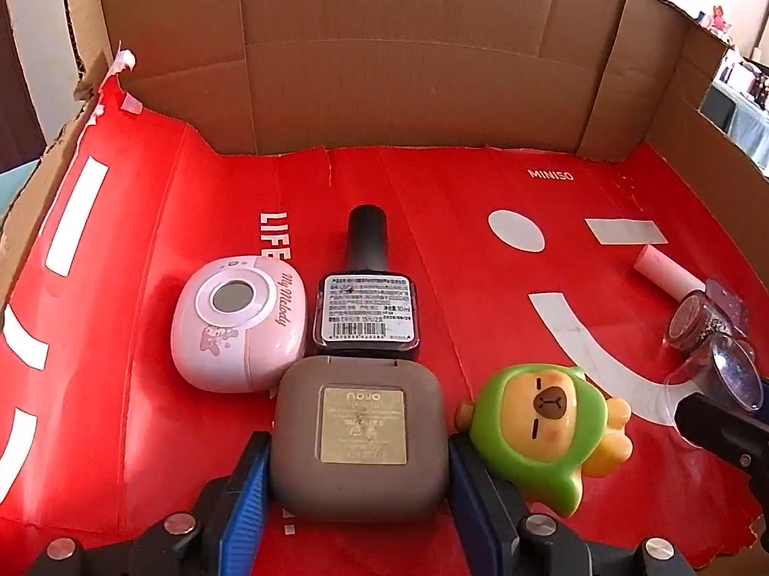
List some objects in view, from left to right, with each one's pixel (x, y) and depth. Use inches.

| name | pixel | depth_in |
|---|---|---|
| pink round device | [238, 323] | 4.9 |
| nail polish bottle | [363, 309] | 5.3 |
| green capybara toy | [538, 428] | 4.0 |
| pink tube | [659, 269] | 6.9 |

